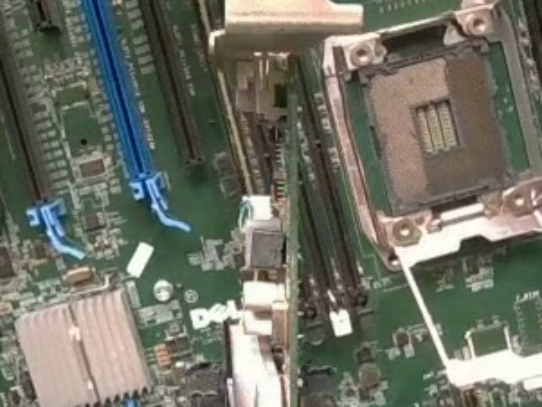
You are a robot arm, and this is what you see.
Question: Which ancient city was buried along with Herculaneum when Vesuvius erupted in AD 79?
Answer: Pompeii was buried in that eruption.

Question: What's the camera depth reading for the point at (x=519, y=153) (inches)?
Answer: roughly 11.3 in

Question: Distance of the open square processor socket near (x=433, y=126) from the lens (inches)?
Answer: roughly 11.1 in

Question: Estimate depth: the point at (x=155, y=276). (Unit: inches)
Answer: roughly 11.1 in

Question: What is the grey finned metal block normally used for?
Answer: Drawing heat away from a chip

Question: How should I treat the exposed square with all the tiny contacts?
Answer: Keep your fingers and tools off the tiny contacts, as they bend and get dirty easily.

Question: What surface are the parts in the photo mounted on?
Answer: A green circuit board

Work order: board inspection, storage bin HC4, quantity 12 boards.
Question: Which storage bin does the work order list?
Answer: HC4

